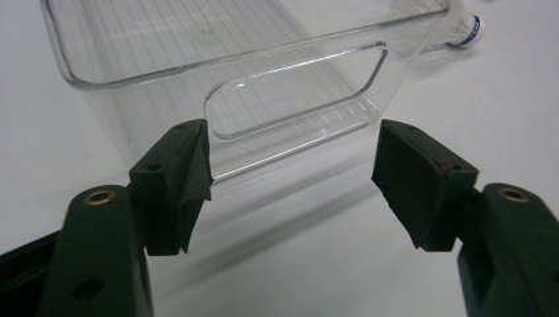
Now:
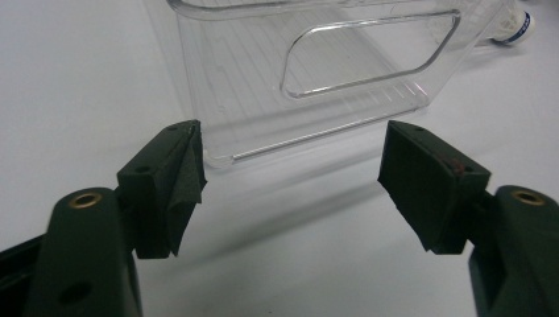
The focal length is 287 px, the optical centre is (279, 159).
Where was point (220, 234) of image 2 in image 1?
[164, 275]
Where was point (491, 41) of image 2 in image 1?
[445, 45]
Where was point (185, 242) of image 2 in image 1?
hidden
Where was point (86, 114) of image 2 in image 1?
[29, 159]
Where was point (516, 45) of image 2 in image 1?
[470, 47]
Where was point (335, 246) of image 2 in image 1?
[277, 277]
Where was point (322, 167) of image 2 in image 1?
[268, 195]
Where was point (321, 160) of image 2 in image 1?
[267, 188]
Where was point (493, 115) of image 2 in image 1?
[443, 125]
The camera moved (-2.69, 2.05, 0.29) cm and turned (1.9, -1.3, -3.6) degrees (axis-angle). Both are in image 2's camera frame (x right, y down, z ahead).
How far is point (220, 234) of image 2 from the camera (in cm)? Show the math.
Match in image 1: (164, 275)
Lens distortion: small
With the camera's turn undone = (164, 275) rotated by (-1.9, 1.3, 3.6) degrees = (163, 278)
Disparity in x = 163 − 220 = -57 px
Pixels from centre = 163 − 279 = -116 px
Depth = (focal length × move right − pixels from centre × move ahead) ÷ disparity = (287 × (-2.69) − (-116) × 0.29) ÷ (-57) = (-772.03 − (-33.64)) ÷ (-57) = -738.39 ÷ (-57) = 13.0 cm
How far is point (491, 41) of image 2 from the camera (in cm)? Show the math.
Match in image 1: (445, 45)
Lens distortion: small
With the camera's turn undone = (445, 45) rotated by (-1.9, 1.3, 3.6) degrees = (458, 65)
Disparity in x = 458 − 491 = -33 px
Pixels from centre = 458 − 279 = 179 px
Depth = (focal length × move right − pixels from centre × move ahead) ÷ disparity = (287 × (-2.69) − 179 × 0.29) ÷ (-33) = (-772.03 − 51.91) ÷ (-33) = -823.94 ÷ (-33) = 25.0 cm
